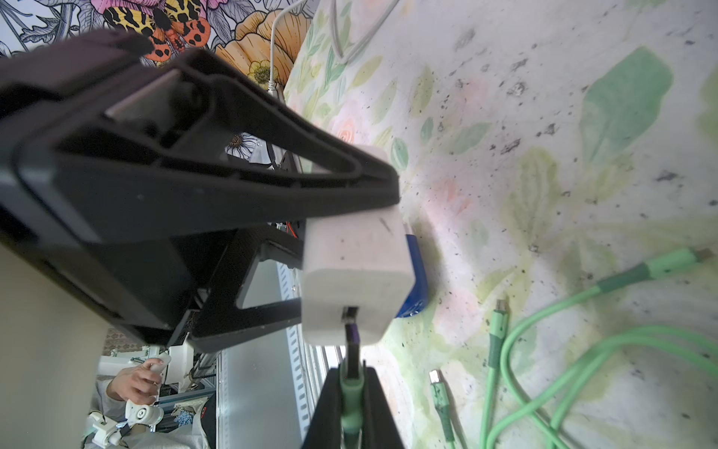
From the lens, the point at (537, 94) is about 15.6 cm away.
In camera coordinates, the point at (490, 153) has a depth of 17.5 cm.
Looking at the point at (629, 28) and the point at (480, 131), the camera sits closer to the point at (629, 28).
